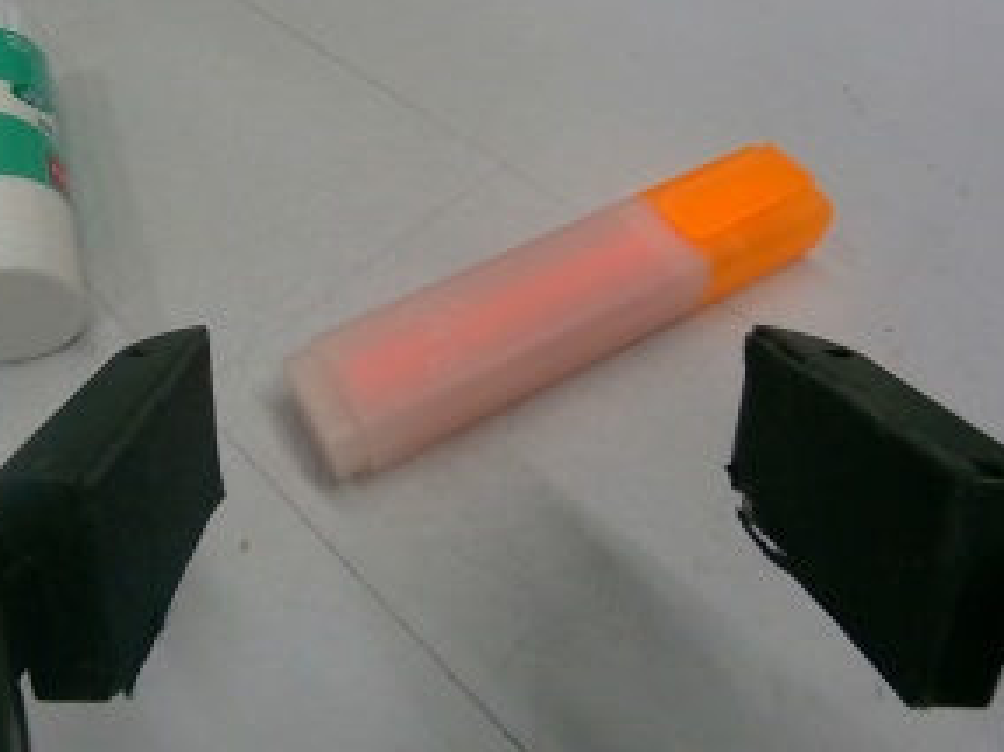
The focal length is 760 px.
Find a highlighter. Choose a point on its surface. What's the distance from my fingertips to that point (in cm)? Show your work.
Where the fingertips would meet: pixel (468, 375), depth ≈ 11.2 cm
Highlighter: pixel (561, 309), depth ≈ 14.1 cm
Forward = object depth - fingertip depth = 14.1 - 11.2 = 2.9 cm
Right of the fingertips ≈ 2.0 cm
Down from the fingertips ≈ -1.1 cm
Straight-line distance = √(forward² + right² + down²) = √(2.9² + 2.0² + (-1.1)²) = 3.7 cm
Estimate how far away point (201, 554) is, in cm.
12.8
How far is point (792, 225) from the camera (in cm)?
15.3
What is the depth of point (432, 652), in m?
0.12
